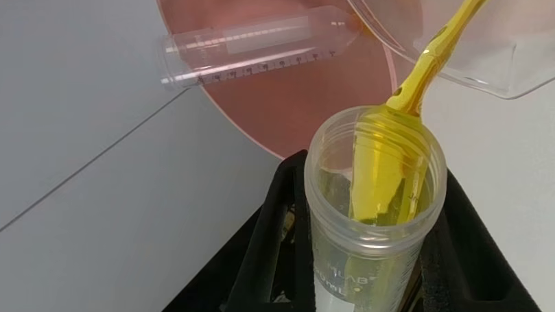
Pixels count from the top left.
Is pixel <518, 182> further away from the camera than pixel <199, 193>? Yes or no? no
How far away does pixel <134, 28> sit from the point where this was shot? about 34.8 cm
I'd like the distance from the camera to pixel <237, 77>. about 28.9 cm
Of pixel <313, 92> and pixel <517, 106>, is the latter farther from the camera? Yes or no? no
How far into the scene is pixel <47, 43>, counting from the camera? about 29.8 cm
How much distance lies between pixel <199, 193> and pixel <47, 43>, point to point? about 33.2 cm
